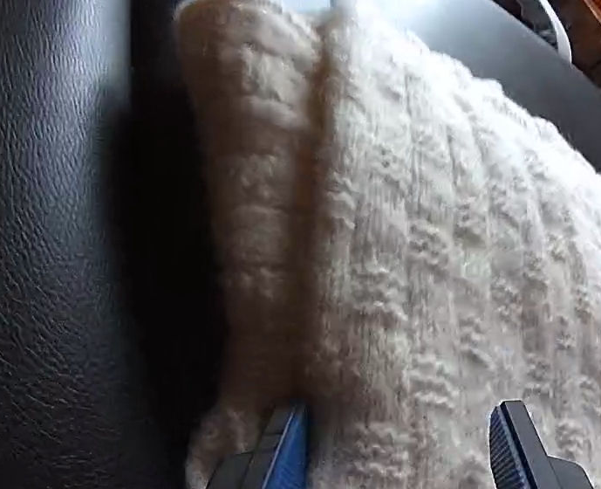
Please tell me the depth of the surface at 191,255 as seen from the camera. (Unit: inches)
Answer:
Somewhere near 5.8 inches.
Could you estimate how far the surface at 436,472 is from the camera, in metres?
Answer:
Depth: 0.113 metres.
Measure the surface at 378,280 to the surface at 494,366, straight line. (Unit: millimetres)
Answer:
They're about 44 millimetres apart.
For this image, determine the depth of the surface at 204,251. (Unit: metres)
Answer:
I'd say 0.151 metres.
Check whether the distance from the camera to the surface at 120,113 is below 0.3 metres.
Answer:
Yep.
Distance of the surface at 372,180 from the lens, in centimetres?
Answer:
Around 13.7 centimetres.
